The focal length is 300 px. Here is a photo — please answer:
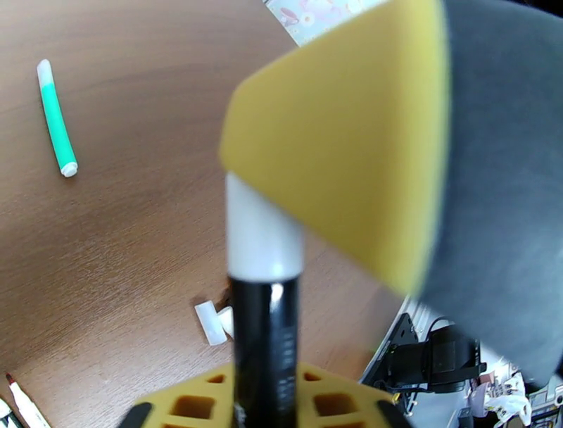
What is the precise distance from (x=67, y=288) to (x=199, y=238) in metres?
0.12

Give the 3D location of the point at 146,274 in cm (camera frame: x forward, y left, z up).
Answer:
(21.7, 9.5, -4.0)

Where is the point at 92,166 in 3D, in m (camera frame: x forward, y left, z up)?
(0.213, 0.146, 0.048)

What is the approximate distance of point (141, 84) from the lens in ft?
0.88

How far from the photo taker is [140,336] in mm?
196

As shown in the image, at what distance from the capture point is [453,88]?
0.02 meters

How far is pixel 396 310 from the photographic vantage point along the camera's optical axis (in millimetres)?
427

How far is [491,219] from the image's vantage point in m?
0.02

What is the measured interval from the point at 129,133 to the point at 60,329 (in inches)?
7.12

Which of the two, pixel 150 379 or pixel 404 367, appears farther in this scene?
pixel 404 367

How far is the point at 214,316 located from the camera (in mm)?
232

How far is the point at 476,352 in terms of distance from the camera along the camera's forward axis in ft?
0.85

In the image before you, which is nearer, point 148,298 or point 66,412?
point 66,412

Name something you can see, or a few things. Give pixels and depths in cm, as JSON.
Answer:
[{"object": "pen", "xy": [264, 338], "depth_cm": 5.1}]

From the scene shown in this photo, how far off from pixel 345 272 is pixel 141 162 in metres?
0.28

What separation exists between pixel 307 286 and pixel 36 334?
0.887 feet

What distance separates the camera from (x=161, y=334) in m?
0.21

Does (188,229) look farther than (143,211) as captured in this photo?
Yes
